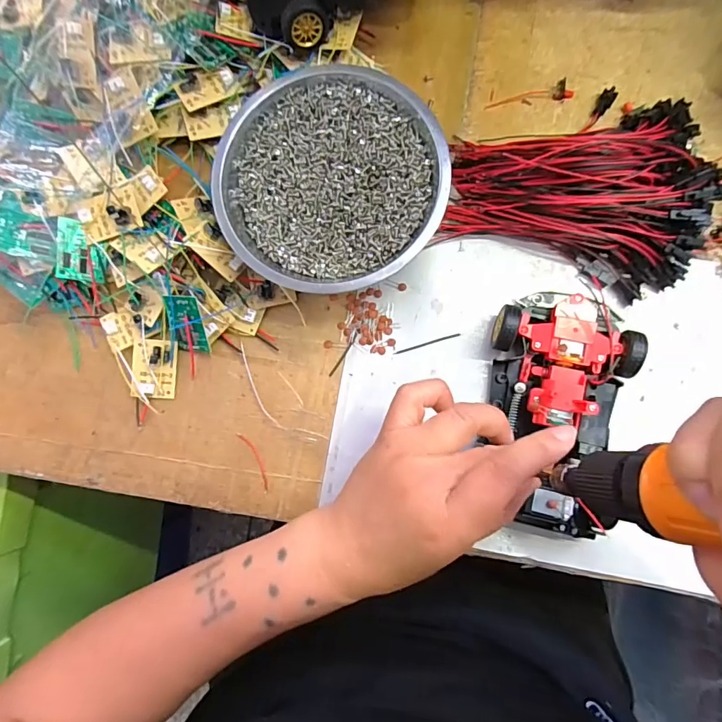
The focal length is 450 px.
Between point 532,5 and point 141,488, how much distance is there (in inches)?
17.42

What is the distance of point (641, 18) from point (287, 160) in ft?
0.90

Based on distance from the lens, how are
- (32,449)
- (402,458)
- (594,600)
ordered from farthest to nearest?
(594,600), (32,449), (402,458)

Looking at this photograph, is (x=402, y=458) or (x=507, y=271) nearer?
(x=402, y=458)

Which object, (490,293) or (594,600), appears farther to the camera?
(594,600)

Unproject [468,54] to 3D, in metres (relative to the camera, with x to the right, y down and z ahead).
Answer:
(0.078, -0.222, 0.329)

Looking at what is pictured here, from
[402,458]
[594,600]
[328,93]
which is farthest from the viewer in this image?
[594,600]

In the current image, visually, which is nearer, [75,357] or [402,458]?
[402,458]

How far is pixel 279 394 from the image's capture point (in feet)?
1.02

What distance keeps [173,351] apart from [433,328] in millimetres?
180

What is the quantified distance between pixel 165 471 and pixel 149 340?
91 millimetres

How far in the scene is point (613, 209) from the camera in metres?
0.28

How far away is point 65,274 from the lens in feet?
1.01

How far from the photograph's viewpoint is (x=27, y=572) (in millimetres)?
432

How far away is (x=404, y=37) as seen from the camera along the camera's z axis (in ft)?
1.09

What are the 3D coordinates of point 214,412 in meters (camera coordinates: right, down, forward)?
(-0.102, 0.035, 0.315)

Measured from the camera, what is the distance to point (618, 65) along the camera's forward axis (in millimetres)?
321

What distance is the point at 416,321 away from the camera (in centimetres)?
31.1

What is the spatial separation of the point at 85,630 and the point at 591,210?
38.5 cm

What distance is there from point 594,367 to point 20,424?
39.3cm

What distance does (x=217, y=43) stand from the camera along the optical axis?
0.30m

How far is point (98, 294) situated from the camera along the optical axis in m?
0.32

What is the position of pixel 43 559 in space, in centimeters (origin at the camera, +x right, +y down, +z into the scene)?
(-31.9, 20.0, 45.6)
